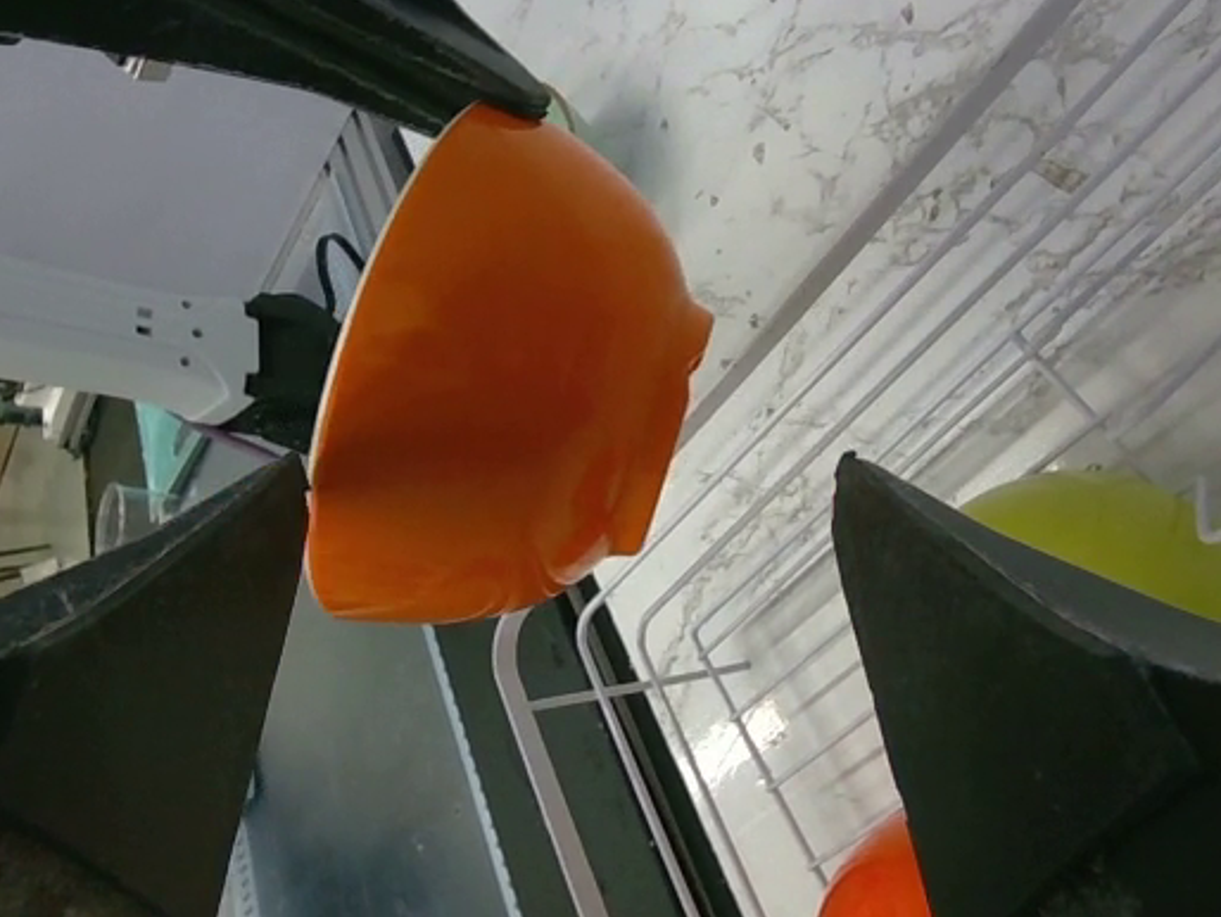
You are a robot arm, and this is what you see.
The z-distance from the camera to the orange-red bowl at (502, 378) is 0.155 meters.
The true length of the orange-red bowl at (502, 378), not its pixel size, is 0.094 meters.
